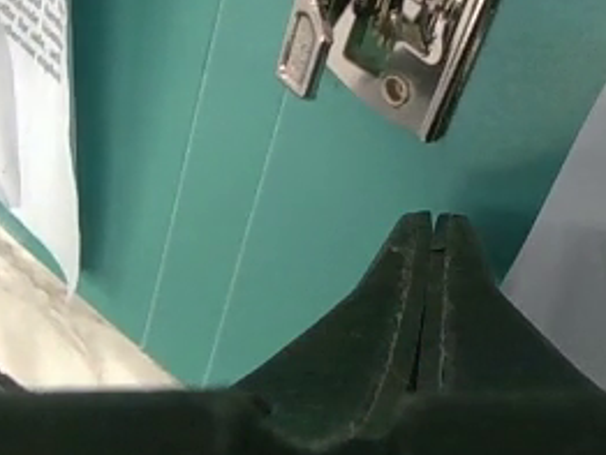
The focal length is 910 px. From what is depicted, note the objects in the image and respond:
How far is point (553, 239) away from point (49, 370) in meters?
0.18

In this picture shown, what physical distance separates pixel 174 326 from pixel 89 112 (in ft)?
0.18

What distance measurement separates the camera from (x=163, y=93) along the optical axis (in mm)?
202

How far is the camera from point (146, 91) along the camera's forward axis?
205 millimetres

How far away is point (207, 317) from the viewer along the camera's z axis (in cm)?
21.9

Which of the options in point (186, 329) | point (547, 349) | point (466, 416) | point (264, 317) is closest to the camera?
point (466, 416)

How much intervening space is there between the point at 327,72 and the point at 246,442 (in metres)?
0.13

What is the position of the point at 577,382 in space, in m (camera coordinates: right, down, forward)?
(0.025, 0.014, 0.081)

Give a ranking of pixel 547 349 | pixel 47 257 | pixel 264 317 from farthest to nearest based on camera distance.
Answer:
pixel 47 257
pixel 264 317
pixel 547 349

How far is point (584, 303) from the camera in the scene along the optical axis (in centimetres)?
14.4

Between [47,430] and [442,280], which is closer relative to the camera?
[47,430]

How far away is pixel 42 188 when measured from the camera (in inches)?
9.59

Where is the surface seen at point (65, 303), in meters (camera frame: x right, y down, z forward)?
(-0.062, 0.020, 0.262)

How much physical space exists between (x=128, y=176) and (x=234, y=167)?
0.04 metres

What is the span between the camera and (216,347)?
221 mm

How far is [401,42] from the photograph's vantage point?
148mm

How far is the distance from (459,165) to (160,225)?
0.09 m

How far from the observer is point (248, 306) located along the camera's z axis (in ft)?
0.68

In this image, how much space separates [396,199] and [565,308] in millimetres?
37

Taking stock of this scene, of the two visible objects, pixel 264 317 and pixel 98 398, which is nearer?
pixel 98 398

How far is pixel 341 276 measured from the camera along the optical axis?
0.18 m

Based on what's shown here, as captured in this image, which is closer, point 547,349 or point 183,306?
point 547,349

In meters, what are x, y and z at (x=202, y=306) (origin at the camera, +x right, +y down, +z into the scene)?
(-0.022, 0.017, 0.219)
